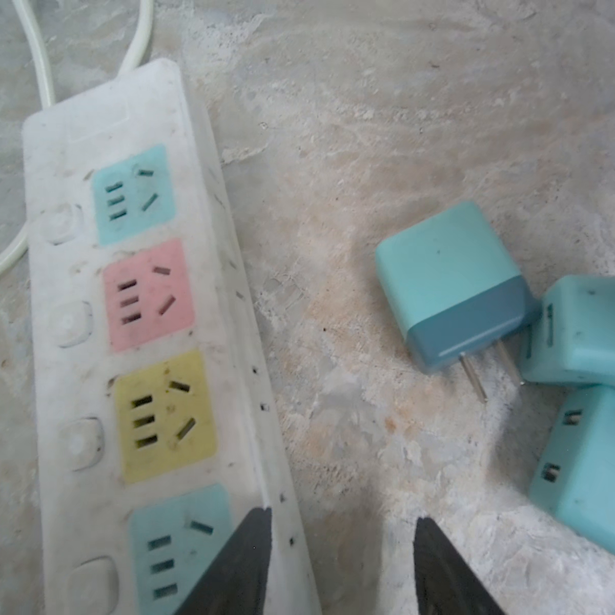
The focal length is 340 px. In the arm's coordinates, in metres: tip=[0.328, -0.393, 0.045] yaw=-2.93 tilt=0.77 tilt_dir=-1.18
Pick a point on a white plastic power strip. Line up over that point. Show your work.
White plastic power strip: pixel (156, 340)
Spot straight below the gripper: (360, 495)
Offset right in the image ~ -0.063 m
Offset up in the image ~ 0.048 m
Image right, in the arm's axes = (cos(yaw), sin(yaw)) = (cos(-2.93), sin(-2.93)) = (-0.978, -0.210)
Image up, in the arm's axes = (-sin(yaw), cos(yaw)) = (0.210, -0.978)
Move = offset right * image right + offset up * image up = -0.063 * (-0.978, -0.210) + 0.048 * (0.210, -0.978) = (0.072, -0.034) m
Target = tip + move = (0.328, -0.393) + (0.072, -0.034) = (0.400, -0.427) m
Distance to move = sqrt(0.072**2 + (-0.034)**2) = 0.080 m
Lined up to begin with (within 0.02 m)? 0.080 >= 0.02, so no
